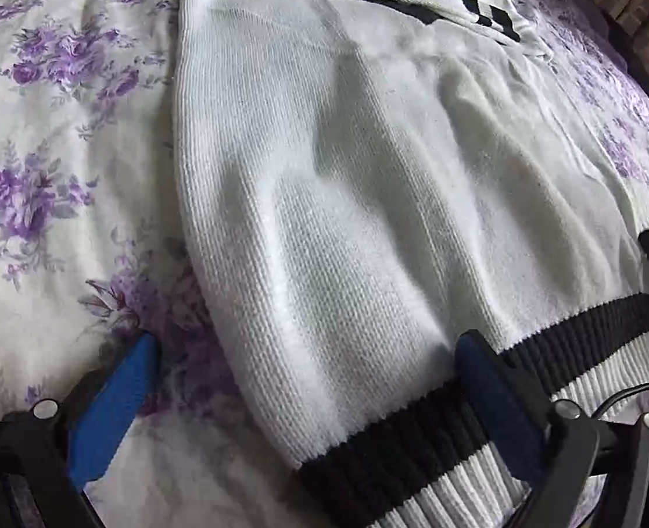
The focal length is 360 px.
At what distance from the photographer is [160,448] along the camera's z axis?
8.8 centimetres

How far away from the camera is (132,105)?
5.18 inches

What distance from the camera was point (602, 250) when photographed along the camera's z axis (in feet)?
0.527

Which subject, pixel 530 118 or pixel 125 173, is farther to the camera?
pixel 530 118

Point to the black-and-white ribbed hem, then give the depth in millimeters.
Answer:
(429, 464), 92 millimeters

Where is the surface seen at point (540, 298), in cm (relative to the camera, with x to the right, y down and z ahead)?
(9.1, 1.6, 13.0)

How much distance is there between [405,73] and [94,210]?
0.549 ft

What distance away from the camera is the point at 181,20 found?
0.505 feet

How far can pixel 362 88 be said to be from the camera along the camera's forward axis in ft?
0.514

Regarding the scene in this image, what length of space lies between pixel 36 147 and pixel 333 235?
130 mm

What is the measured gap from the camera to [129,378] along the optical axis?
8.4 cm

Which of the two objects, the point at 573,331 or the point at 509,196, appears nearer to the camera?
the point at 573,331

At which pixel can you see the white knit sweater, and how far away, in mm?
[370, 203], 131 mm

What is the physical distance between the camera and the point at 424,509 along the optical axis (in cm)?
8.6

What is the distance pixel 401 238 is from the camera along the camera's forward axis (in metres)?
0.127

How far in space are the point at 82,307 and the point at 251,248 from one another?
6.0 cm

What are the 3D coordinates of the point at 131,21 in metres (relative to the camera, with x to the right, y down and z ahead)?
(-0.115, -0.143, 0.153)

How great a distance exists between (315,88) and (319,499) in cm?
16.3

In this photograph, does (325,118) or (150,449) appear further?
(325,118)
